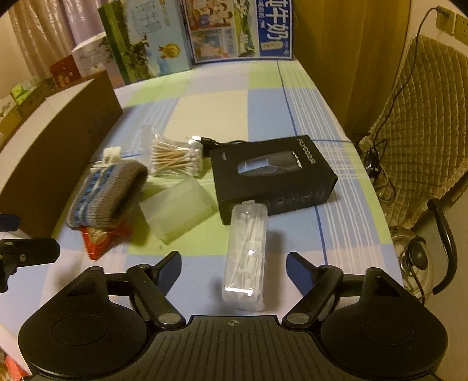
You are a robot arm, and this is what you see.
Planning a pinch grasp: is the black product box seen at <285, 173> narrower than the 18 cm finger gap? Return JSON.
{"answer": true}
